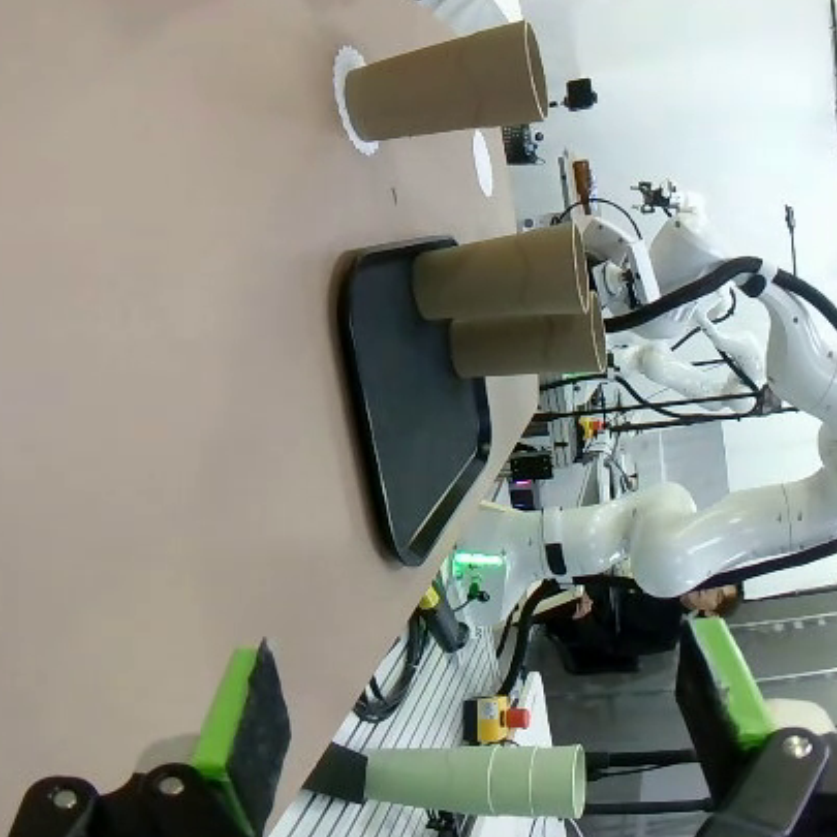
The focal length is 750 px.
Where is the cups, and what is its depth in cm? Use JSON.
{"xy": [507, 269], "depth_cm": 66.6}
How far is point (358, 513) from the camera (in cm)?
54.4
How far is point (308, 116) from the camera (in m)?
0.515
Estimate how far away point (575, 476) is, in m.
2.949
